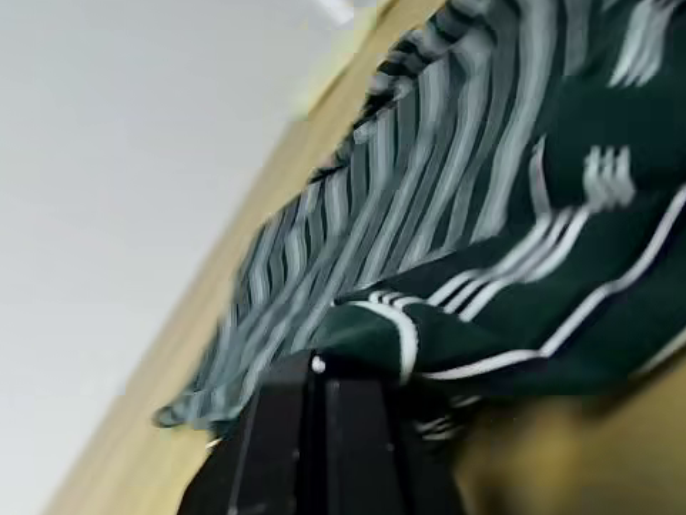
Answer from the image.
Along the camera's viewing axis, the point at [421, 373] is 3in out.
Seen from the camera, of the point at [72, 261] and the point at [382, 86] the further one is the point at [72, 261].
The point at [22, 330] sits 20in from the camera.
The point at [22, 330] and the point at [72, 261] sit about 4in from each other.
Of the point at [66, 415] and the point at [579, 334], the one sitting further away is the point at [66, 415].
